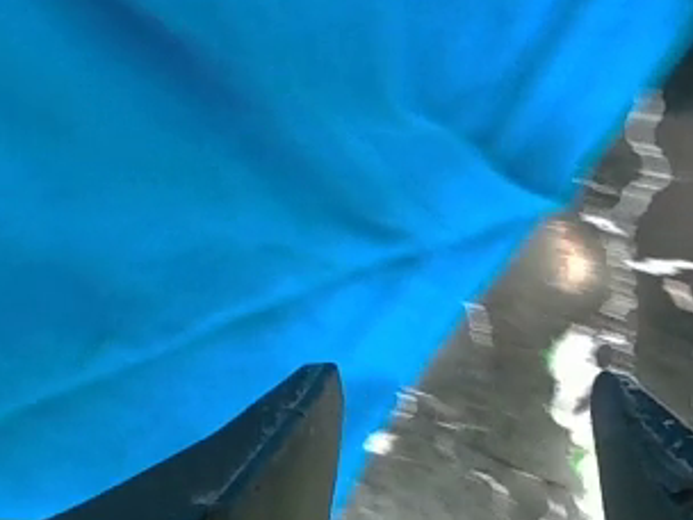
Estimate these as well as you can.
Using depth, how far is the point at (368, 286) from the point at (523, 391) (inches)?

The distance is about 2 inches.

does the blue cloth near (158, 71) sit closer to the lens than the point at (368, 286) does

Yes.

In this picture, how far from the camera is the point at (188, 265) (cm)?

About 17 centimetres.

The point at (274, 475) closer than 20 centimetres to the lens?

Yes.

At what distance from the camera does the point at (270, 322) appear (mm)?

Maybe 185 millimetres.

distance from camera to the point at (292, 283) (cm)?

18 centimetres or so.

